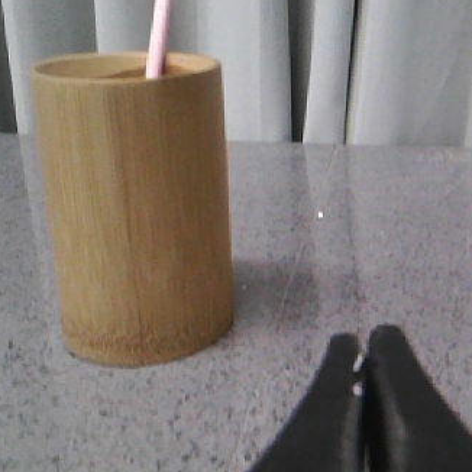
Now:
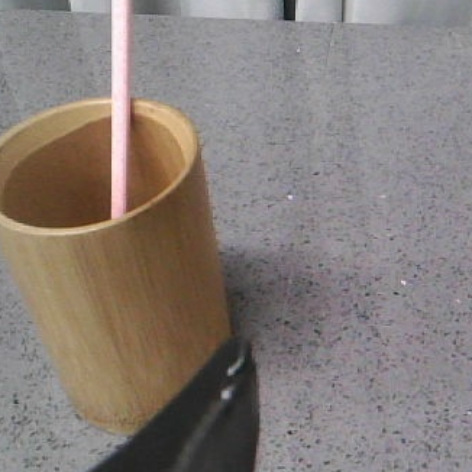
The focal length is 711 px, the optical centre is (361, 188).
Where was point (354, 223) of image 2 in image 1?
[353, 246]
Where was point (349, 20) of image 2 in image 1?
[351, 142]
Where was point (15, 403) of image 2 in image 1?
[9, 346]
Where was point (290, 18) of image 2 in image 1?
[298, 141]
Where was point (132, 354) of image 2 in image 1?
[141, 239]
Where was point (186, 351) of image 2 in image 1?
[191, 256]
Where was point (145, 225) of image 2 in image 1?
[172, 94]
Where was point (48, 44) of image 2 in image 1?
hidden
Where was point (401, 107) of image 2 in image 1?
[398, 186]
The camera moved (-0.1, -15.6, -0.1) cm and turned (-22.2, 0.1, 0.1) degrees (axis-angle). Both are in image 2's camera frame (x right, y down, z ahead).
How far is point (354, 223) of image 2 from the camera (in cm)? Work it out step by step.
In image 1: (353, 246)
Lens distortion: small
Corrected for the turn = (353, 246) rotated by (22.2, -0.1, -0.1) degrees = (351, -37)
Shift in y = -37 - 223 = -260 px
Pixels from centre = -37 - 188 = -225 px
Depth = (focal length * move down - pixels from centre * move ahead) / shift = (711 * (-15.6) - (-225) * (-0.1)) / (-260) = (-11091.6 - 22.5) / (-260) = -11114.1 / (-260) = 42.7 cm
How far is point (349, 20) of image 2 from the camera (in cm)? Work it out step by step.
In image 1: (351, 142)
Lens distortion: small
Corrected for the turn = (351, 142) rotated by (22.2, -0.1, -0.1) degrees = (348, -157)
Shift in y = -157 - 20 = -177 px
Pixels from centre = -157 - 188 = -345 px
Depth = (focal length * move down - pixels from centre * move ahead) / shift = (711 * (-15.6) - (-345) * (-0.1)) / (-177) = (-11091.6 - 34.5) / (-177) = -11126.1 / (-177) = 62.9 cm
